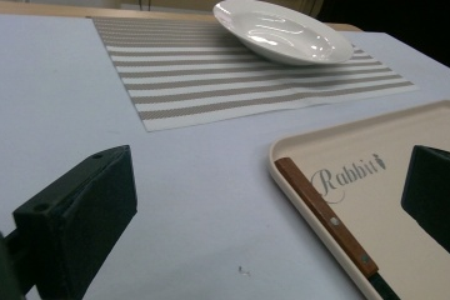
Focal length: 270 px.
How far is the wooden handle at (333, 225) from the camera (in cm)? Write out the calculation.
Physical span ≈ 9.6 cm
Opposite edges: (280, 159), (373, 273)
Span in the image = √((373 - 280)² + (273 - 159)²) = 147 px
Distance from the camera = focal length · physical span / span in the image = 270 · 9.6 / 147 = 17.6 cm
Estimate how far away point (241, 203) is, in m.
0.190
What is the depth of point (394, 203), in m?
0.225
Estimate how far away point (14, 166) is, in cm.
17.1
